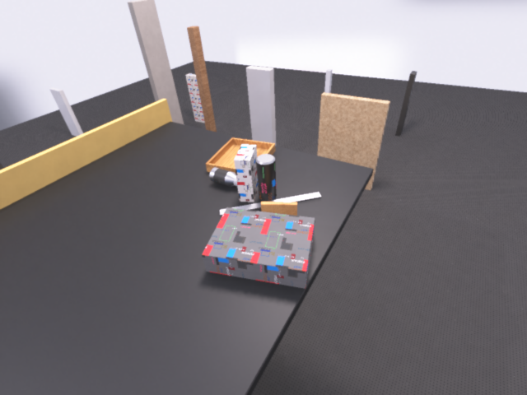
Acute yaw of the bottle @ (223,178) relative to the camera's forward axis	58 degrees
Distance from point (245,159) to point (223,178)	6 inches
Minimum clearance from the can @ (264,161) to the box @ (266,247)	4 inches
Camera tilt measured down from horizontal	38 degrees
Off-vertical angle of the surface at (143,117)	0 degrees
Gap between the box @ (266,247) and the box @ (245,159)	4 inches
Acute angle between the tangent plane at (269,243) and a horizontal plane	0 degrees
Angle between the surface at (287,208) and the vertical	2 degrees
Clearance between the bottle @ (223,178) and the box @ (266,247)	6 inches
